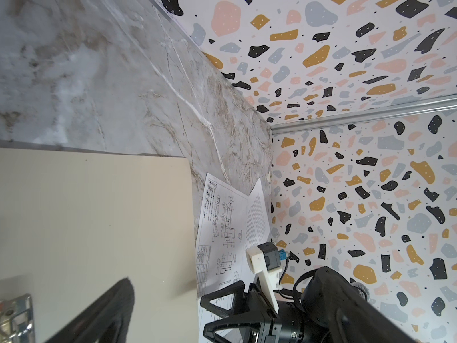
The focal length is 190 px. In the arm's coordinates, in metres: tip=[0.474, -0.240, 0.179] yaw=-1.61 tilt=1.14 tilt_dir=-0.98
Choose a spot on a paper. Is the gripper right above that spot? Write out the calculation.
Paper: pixel (233, 222)
Where the gripper would land: (68, 251)
Error right in the picture ≈ 0.321 m
Error up in the picture ≈ -0.006 m, after correcting for the viewing angle (in raw pixels, the point is above the landing spot)
Picture right, in the arm's axes = (cos(yaw), sin(yaw)) = (cos(-1.61), sin(-1.61)) = (-0.039, -0.999)
Picture up, in the arm's axes = (-sin(yaw), cos(yaw)) = (0.999, -0.039)
Move = error right × picture right + error up × picture up = 0.321 × (-0.039, -0.999) + (-0.006) × (0.999, -0.039) = (-0.019, -0.320) m
Target = tip + move = (0.474, -0.240) + (-0.019, -0.320) = (0.455, -0.560) m
Length of the move = √((-0.019)² + (-0.320)²) = 0.321 m
Lined up (within 0.02 m)? 0.321 ≥ 0.02, so no
